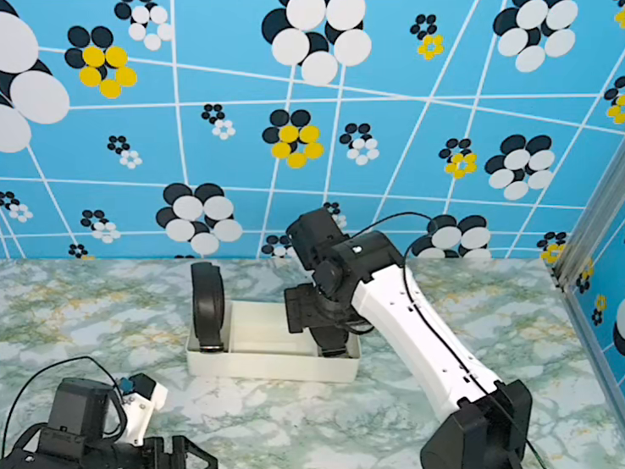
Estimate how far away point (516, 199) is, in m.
1.14
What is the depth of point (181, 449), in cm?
73.1
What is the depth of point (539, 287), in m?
1.22
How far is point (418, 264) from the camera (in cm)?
124.5
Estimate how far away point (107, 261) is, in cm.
125.6
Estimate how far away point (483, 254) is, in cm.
124.0
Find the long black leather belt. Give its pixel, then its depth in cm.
(209, 289), 97.0 cm
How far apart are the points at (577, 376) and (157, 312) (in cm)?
74.8
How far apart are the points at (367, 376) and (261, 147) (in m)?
0.43
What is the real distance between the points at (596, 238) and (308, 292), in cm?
63.7
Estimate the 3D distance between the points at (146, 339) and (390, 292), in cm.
55.2
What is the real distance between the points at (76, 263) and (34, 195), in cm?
16.7
